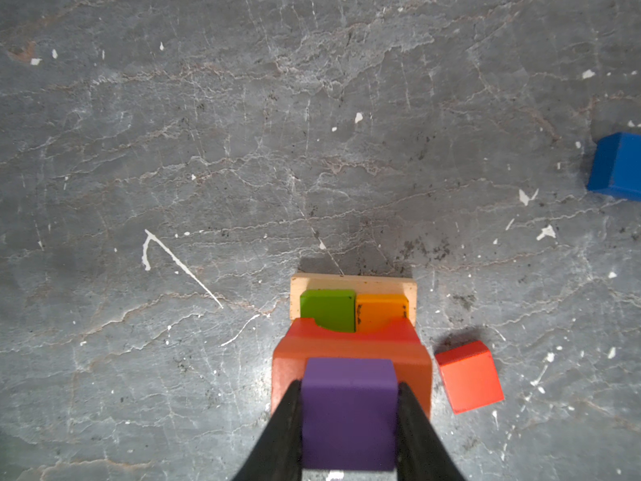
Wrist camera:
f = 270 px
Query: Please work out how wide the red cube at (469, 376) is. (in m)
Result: Around 0.031 m across.
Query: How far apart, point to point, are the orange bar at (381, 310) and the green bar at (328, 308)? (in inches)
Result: About 1.1 in.
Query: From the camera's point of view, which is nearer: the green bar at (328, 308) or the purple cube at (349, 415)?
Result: The purple cube, it seems.
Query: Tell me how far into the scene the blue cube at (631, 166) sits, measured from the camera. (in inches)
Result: Looks like 5.8 in.
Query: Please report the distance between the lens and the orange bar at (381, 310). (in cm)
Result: I'd estimate 14.4 cm.
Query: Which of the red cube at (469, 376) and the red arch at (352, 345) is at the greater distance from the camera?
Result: Farther: the red cube
